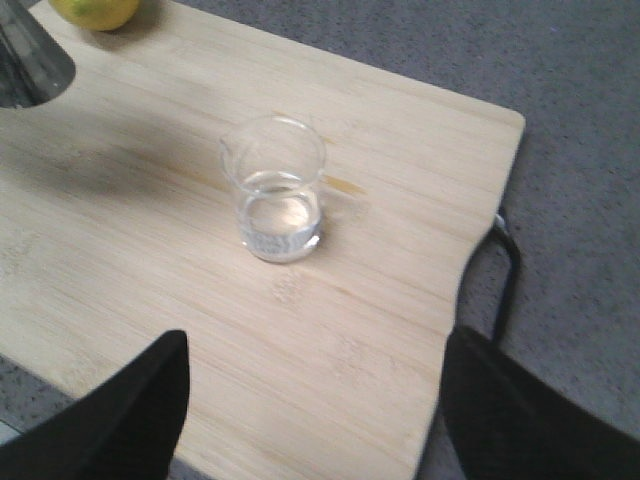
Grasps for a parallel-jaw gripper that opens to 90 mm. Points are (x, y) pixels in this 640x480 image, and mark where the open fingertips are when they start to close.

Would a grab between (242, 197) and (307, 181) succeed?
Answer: No

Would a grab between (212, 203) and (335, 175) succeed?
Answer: Yes

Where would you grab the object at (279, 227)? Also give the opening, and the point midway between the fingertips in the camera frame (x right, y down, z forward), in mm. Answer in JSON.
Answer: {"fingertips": [[202, 194], [344, 185]], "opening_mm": 73, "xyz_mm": [-25, -20, 251]}

